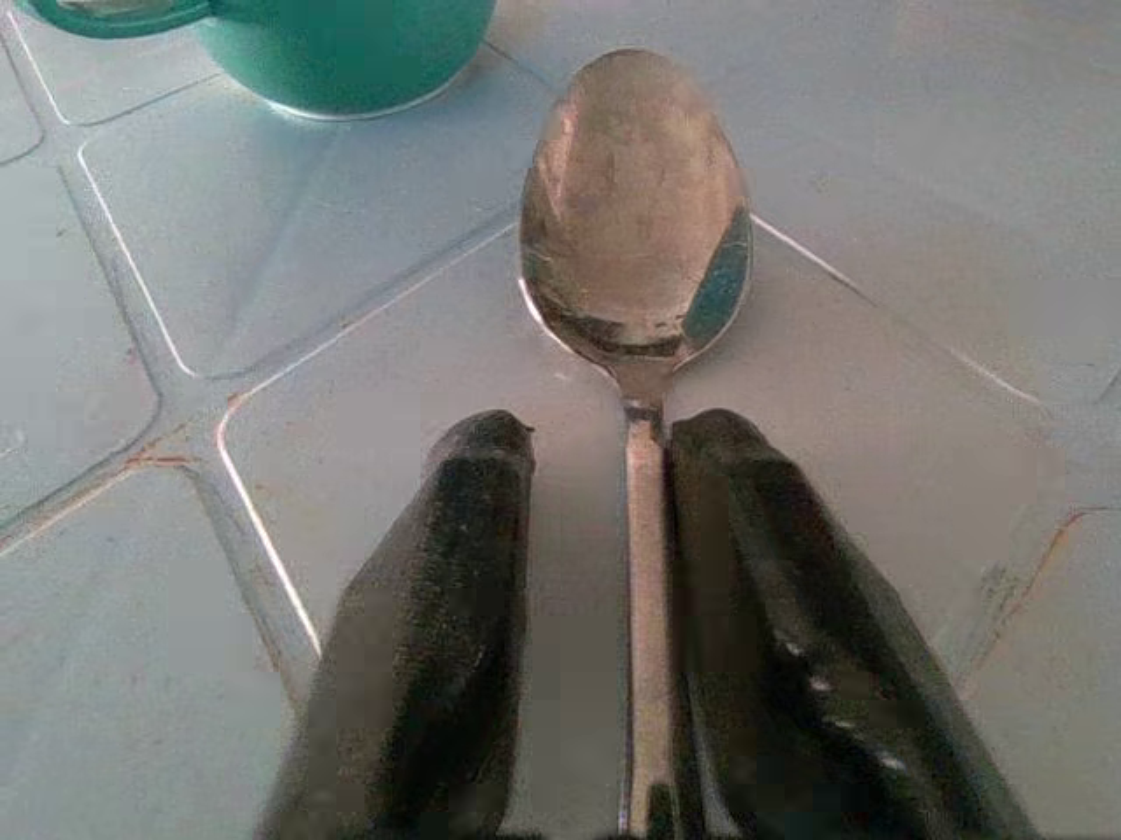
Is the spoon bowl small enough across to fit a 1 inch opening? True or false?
False
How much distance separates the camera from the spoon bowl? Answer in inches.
5.0 inches
